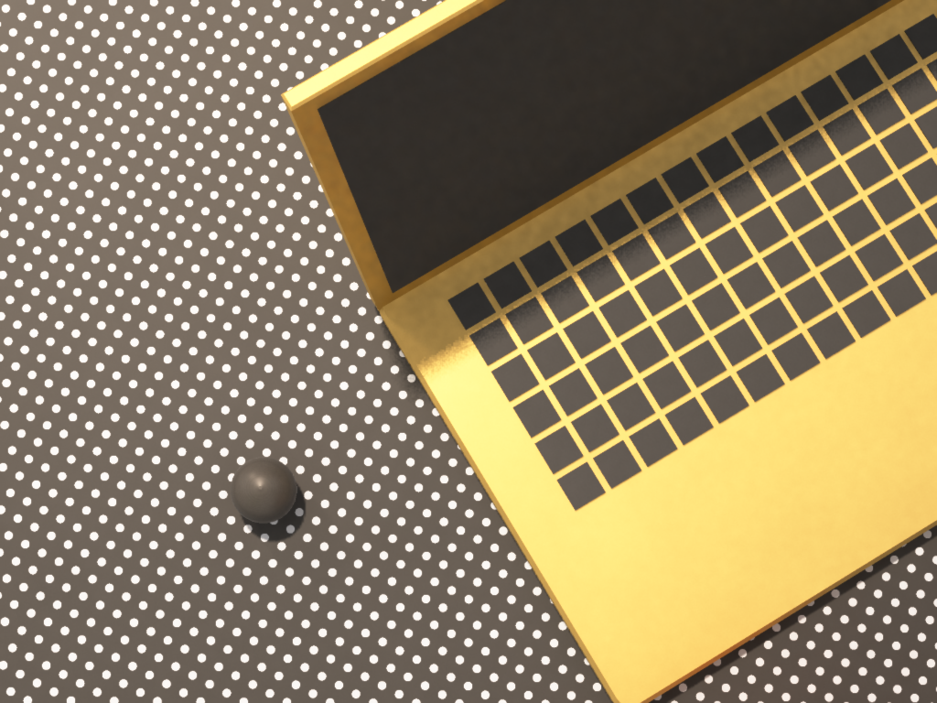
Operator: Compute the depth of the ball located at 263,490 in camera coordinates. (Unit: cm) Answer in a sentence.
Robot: The distance from the camera to the ball located at 263,490 comes out to 82.8 cm.
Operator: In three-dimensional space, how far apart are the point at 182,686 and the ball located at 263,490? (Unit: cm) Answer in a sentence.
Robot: distance from the point at 182,686 to the ball located at 263,490 is roughly 9.8 cm
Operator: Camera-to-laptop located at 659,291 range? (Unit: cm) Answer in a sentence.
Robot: The laptop located at 659,291 has a depth from the camera of 85.9 cm.
